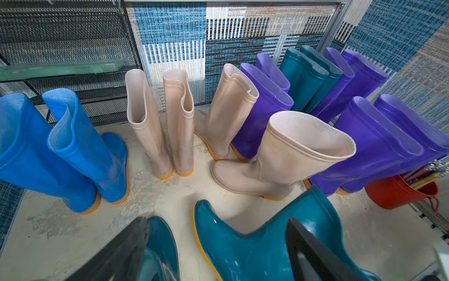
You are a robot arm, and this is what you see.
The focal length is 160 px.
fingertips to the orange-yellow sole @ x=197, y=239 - 32.5 cm.
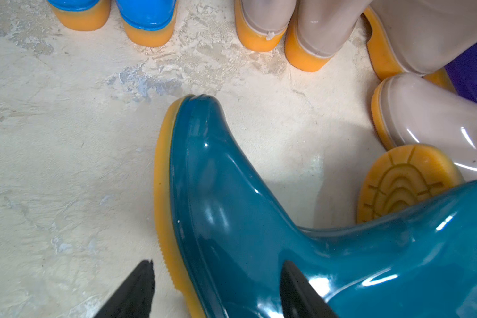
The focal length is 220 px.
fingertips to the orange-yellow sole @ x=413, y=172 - 19.3 cm.
